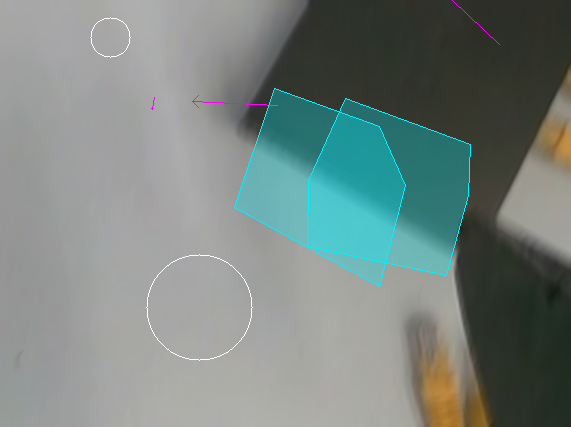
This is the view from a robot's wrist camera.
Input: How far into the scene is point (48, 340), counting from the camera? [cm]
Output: 30.9
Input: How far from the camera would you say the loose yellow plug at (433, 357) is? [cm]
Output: 32.6
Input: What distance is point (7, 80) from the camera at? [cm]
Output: 30.9
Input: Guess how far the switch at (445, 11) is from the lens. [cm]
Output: 31.5
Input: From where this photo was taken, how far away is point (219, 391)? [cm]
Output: 31.9
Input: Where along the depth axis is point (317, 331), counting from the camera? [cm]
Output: 32.7
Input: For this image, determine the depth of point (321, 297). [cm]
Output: 32.7
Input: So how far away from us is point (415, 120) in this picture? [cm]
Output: 31.2
